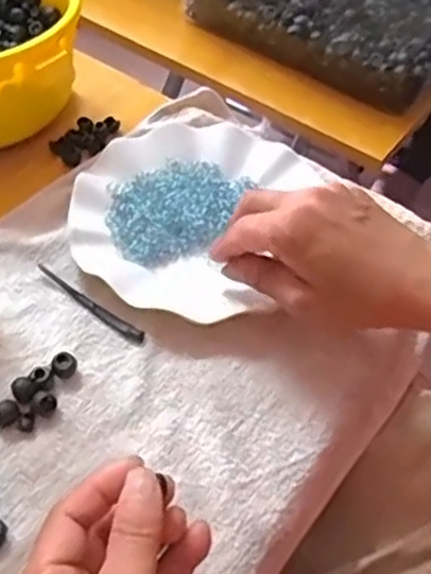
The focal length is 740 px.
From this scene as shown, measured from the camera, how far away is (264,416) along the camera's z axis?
1.491 feet

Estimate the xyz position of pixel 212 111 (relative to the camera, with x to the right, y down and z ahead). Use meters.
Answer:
(-0.002, -0.153, 0.630)

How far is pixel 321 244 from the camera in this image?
40.9cm

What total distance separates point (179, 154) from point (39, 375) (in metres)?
0.212

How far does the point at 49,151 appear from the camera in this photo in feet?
1.913

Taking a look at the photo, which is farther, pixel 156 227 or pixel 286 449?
pixel 156 227

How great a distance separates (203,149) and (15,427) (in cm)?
25.7

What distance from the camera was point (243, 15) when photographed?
0.680 metres

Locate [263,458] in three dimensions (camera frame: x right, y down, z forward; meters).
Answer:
(0.027, 0.097, 0.438)

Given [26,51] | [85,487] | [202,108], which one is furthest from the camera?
[202,108]

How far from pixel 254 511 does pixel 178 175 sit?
25.2 cm

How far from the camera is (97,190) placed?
1.743 ft

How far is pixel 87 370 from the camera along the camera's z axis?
0.463 m

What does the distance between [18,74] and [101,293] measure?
0.170m

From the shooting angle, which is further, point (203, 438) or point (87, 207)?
point (87, 207)

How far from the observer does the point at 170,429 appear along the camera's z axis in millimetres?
443

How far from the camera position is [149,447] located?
0.434m

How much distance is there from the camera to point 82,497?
35.4cm

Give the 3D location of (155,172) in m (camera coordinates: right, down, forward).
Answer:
(-0.046, -0.088, 0.555)

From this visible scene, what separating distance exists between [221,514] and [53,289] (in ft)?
0.601

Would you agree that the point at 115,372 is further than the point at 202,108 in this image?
No

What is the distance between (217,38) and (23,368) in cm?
40.6

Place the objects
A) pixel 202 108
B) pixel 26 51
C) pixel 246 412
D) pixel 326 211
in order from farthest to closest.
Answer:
pixel 202 108, pixel 26 51, pixel 246 412, pixel 326 211
